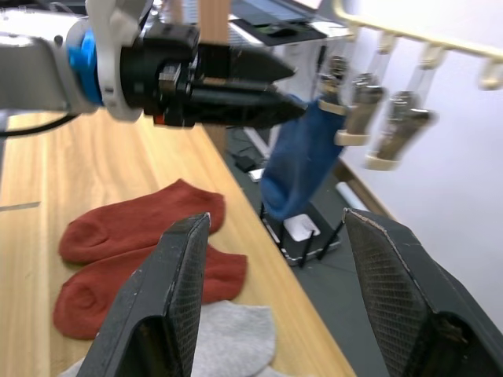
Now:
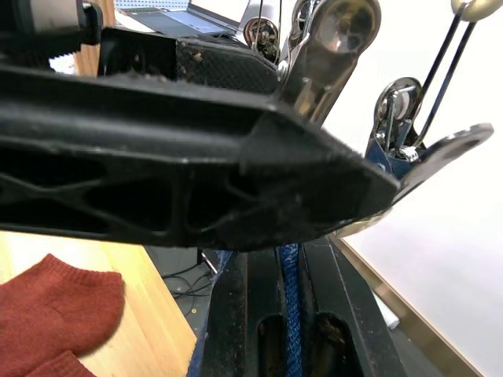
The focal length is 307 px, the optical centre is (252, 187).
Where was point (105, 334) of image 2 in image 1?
[216, 227]
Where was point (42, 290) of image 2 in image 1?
[177, 198]
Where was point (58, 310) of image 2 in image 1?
[188, 210]
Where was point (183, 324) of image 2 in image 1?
[264, 230]
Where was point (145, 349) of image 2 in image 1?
[241, 239]
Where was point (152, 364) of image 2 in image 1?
[245, 247]
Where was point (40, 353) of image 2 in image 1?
hidden
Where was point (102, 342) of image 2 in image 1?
[215, 232]
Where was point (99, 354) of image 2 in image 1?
[213, 237]
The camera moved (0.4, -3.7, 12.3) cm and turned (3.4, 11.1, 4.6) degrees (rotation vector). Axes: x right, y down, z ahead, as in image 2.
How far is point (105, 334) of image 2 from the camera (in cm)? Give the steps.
Match in image 1: (216, 227)
Lens distortion: small
Without the rotation = (216, 227) rotated by (-3.4, -11.1, -4.6) degrees = (157, 253)
Parallax in y = 253 - 334 = -81 px
Pixels from centre = 253 - 187 = 66 px
Depth = (focal length * move down - pixels from centre * move ahead) / parallax = (307 * (-3.7) - 66 * 12.3) / (-81) = (-1135.9 - 811.8) / (-81) = -1947.7 / (-81) = 24.0 cm
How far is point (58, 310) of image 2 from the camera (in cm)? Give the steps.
Match in image 1: (188, 210)
Lens distortion: small
Without the rotation = (188, 210) rotated by (-3.4, -11.1, -4.6) degrees = (125, 238)
Parallax in y = 238 - 310 = -72 px
Pixels from centre = 238 - 187 = 51 px
Depth = (focal length * move down - pixels from centre * move ahead) / parallax = (307 * (-3.7) - 51 * 12.3) / (-72) = (-1135.9 - 627.3) / (-72) = -1763.2 / (-72) = 24.5 cm
